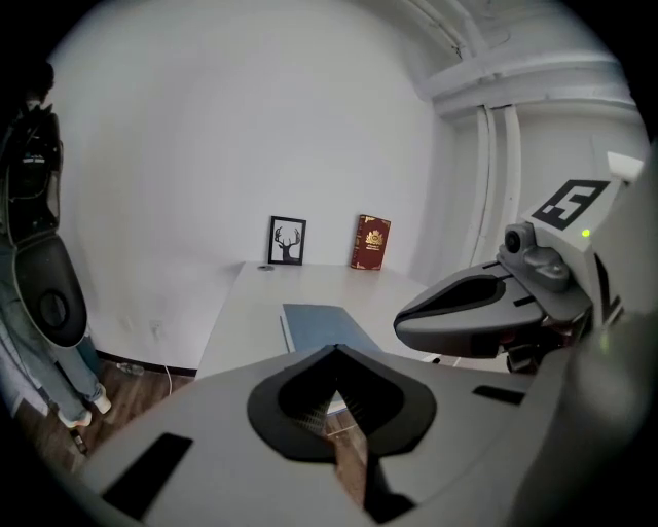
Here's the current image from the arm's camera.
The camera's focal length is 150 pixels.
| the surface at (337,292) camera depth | 467 mm. |
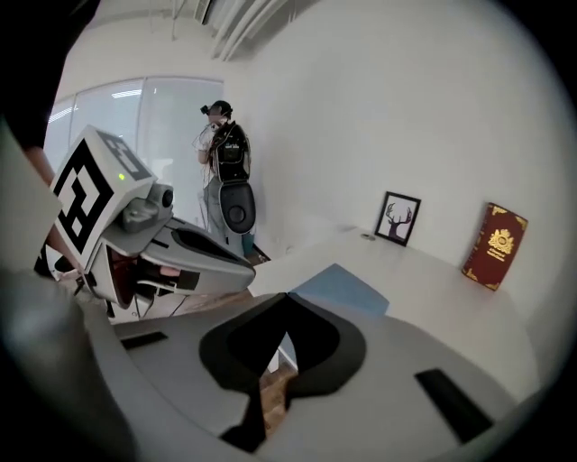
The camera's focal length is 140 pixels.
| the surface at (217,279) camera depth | 113 mm. |
